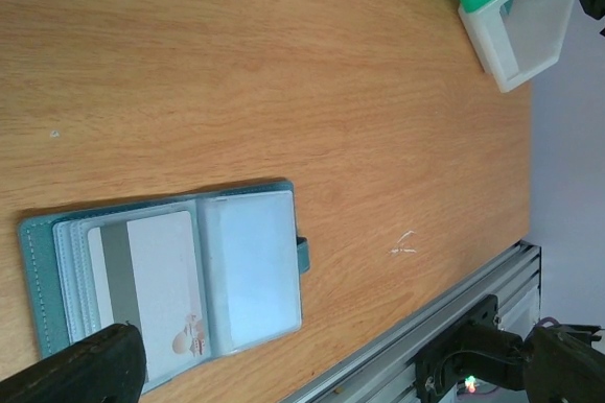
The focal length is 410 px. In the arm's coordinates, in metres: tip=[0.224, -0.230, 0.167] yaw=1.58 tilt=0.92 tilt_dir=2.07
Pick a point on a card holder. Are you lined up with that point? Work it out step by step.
Card holder: pixel (201, 269)
Where the gripper would land if it went straight down: (103, 259)
Gap right in the picture ≈ 0.052 m
Gap up in the picture ≈ -0.013 m
Picture right, in the arm's axes = (cos(yaw), sin(yaw)) = (cos(1.58), sin(1.58)) = (-0.009, 1.000)
Picture up, in the arm's axes = (-sin(yaw), cos(yaw)) = (-1.000, -0.009)
Move = gap right * picture right + gap up * picture up = 0.052 * (-0.009, 1.000) + (-0.013) * (-1.000, -0.009) = (0.013, 0.052) m
New position = tip + move = (0.224, -0.230) + (0.013, 0.052) = (0.237, -0.178) m
Distance to move = sqrt(0.013^2 + 0.052^2) = 0.054 m
Lined up (within 0.02 m)? 0.054 >= 0.02, so no
